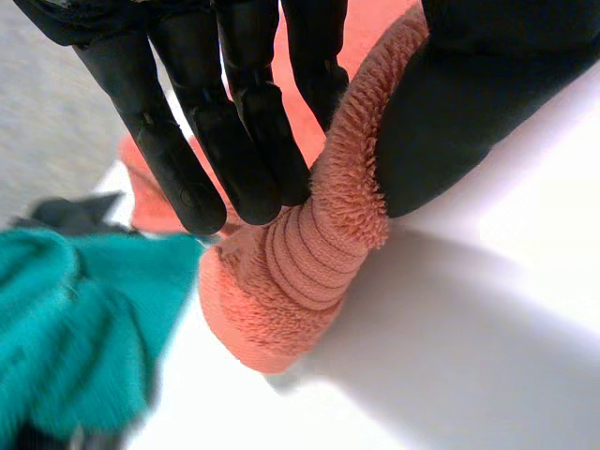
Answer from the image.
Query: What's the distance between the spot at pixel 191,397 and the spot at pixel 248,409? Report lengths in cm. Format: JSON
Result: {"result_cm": 4.3}
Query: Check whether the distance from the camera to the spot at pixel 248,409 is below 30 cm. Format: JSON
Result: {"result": true}
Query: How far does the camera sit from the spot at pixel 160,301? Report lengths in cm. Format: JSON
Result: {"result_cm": 24.3}
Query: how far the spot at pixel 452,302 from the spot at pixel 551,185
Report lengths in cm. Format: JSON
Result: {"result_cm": 7.0}
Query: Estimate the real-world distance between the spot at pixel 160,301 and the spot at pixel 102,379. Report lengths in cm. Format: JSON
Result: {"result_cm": 5.7}
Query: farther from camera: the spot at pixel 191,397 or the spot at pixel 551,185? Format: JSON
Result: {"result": "spot at pixel 191,397"}
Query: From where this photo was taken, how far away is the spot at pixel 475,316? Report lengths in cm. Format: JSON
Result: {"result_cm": 14.6}
